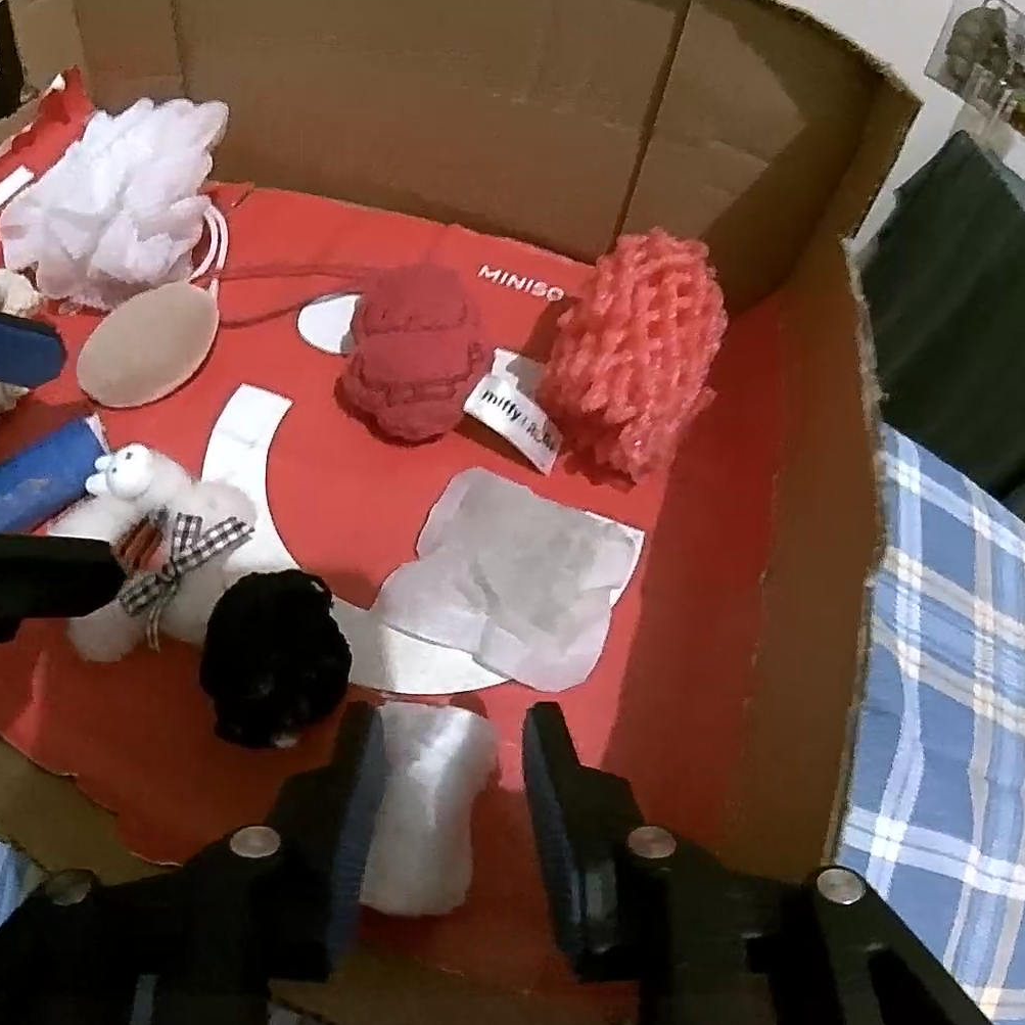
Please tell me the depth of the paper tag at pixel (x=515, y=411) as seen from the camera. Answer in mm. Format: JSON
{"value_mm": 184}
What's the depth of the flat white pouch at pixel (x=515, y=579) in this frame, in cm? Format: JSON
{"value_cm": 16.1}
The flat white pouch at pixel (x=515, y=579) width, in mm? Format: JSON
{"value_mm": 56}
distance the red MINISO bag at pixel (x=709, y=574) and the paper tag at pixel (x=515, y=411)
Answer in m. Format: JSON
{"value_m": 0.074}
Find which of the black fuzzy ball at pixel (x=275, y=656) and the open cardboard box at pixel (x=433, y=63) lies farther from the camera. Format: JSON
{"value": "open cardboard box"}
